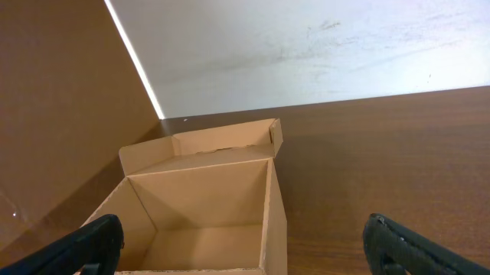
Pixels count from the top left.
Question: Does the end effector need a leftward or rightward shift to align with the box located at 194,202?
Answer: Left

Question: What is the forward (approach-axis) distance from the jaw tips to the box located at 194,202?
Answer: Roughly 179 mm

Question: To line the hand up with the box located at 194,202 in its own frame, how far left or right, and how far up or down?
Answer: 65 mm left / 142 mm down

